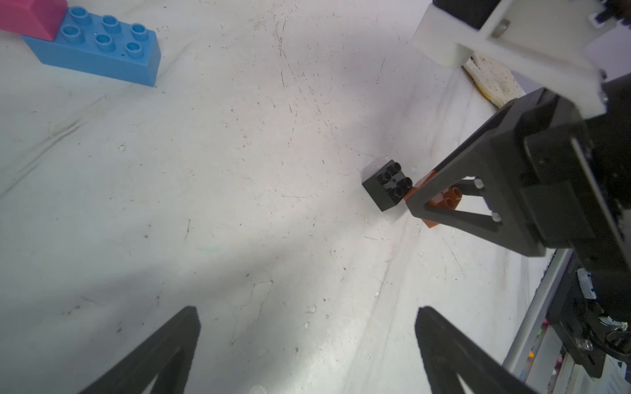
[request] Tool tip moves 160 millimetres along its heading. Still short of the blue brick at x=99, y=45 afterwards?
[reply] no
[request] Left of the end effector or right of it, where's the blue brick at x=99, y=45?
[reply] Should be left.
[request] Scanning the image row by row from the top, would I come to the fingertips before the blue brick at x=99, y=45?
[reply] No.
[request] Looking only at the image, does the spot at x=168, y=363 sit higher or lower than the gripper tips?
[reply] The spot at x=168, y=363 is lower in the image.
